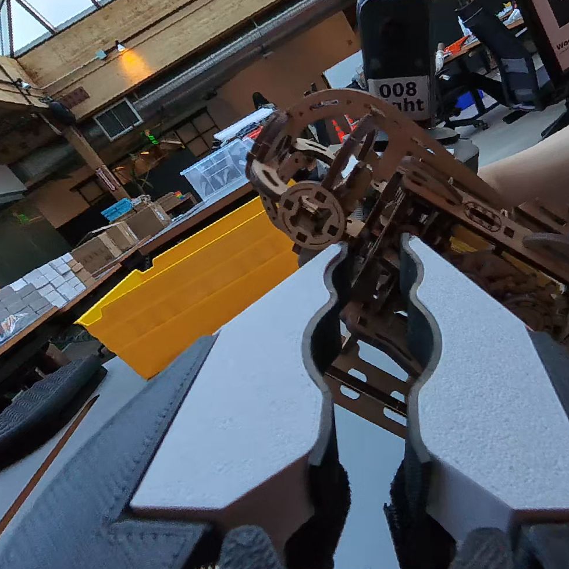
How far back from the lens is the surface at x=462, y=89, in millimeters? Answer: About 4123 millimeters.
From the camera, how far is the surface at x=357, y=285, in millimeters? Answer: About 148 millimeters.
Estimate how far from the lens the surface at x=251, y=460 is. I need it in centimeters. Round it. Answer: Its depth is about 7 centimeters.
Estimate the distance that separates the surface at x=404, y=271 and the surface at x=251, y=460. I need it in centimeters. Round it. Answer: My estimate is 7 centimeters.
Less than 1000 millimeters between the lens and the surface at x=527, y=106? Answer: No.
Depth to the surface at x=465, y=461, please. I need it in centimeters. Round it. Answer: Approximately 7 centimeters.
